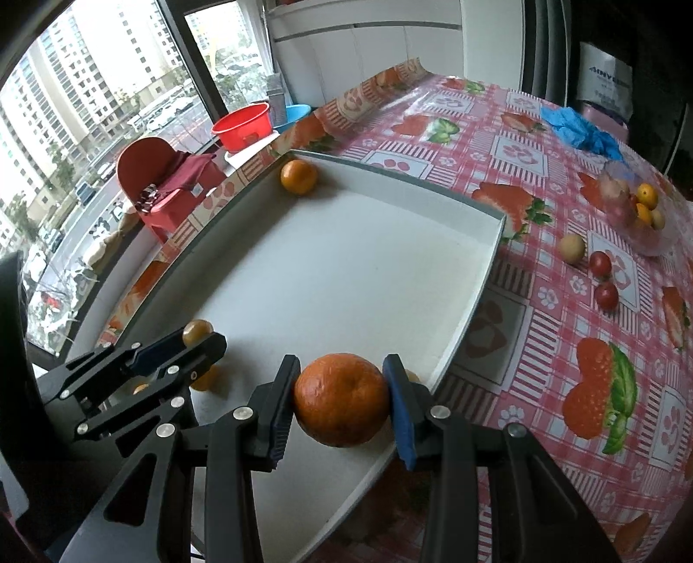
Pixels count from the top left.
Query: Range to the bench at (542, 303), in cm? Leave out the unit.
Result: 15.4
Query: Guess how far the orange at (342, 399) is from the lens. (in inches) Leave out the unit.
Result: 3.4
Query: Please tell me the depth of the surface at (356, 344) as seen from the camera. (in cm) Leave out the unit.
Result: 16.7
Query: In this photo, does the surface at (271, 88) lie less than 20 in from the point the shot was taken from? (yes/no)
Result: no
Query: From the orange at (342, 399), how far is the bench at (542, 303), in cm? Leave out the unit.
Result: 16.5
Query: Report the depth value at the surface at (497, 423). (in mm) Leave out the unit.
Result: 127
